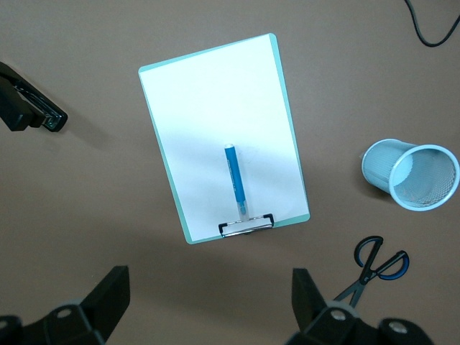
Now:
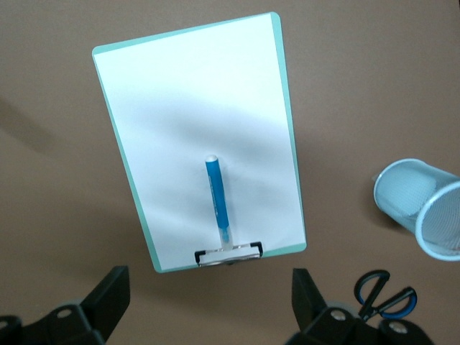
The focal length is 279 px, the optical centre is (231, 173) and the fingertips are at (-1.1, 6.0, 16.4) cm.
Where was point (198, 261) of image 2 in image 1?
[221, 232]
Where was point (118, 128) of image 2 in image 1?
[157, 127]
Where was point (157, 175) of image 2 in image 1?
[187, 161]
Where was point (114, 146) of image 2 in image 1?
[154, 141]
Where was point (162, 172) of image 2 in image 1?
[191, 159]
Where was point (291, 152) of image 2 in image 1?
[292, 138]
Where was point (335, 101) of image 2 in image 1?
[323, 97]
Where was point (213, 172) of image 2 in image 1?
[231, 156]
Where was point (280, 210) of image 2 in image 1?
[286, 186]
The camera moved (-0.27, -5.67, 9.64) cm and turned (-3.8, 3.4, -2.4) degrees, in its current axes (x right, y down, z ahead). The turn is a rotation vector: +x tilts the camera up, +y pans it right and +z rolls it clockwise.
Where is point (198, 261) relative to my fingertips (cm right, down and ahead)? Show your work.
Match in image 1: (221, 232)
Lens distortion: small
With the camera's turn undone = (221, 232) rotated by (3.8, -3.4, 2.4) degrees = (203, 212)
Parallax in y = 212 − 261 = -49 px
Pixels from centre = 212 − 173 = 39 px
Depth = (focal length × move down − pixels from centre × move ahead) ÷ parallax = (279 × (-5.67) − 39 × 9.64) ÷ (-49) = (-1581.93 − 375.96) ÷ (-49) = -1957.89 ÷ (-49) = 40.0 cm
Right of the camera = (x − centre x) × depth ÷ focal length = (198 − 231) × 40.0 ÷ 279 = -4.7 cm
Down from the camera = (y − centre y) × depth ÷ focal length = (261 − 173) × 40.0 ÷ 279 = 12.6 cm
Offset = (right, down, depth) − fingertips = (-4.7, 12.6, 40.0) − (-1.1, 6.0, 16.4) = (-3.6, 6.6, 23.6) cm
Is that point where the fingertips would close? no
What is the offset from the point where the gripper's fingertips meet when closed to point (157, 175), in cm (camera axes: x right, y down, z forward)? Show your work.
Match in image 1: (187, 161)
Lens distortion: small
With the camera's turn undone = (187, 161) rotated by (3.8, -3.4, 2.4) degrees = (171, 140)
Parallax in y = 140 − 175 = -35 px
Pixels from centre = 140 − 173 = -33 px
Depth = (focal length × move down − pixels from centre × move ahead) ÷ parallax = (279 × (-5.67) − (-33) × 9.64) ÷ (-35) = (-1581.93 − (-318.12)) ÷ (-35) = -1263.81 ÷ (-35) = 36.1 cm
Right of the camera = (x − centre x) × depth ÷ focal length = (157 − 231) × 36.1 ÷ 279 = -9.6 cm
Down from the camera = (y − centre y) × depth ÷ focal length = (175 − 173) × 36.1 ÷ 279 = 0.3 cm
Offset = (right, down, depth) − fingertips = (-9.6, 0.3, 36.1) − (-1.1, 6.0, 16.4) = (-8.5, -5.7, 19.7) cm
Is that point where the fingertips would close? no
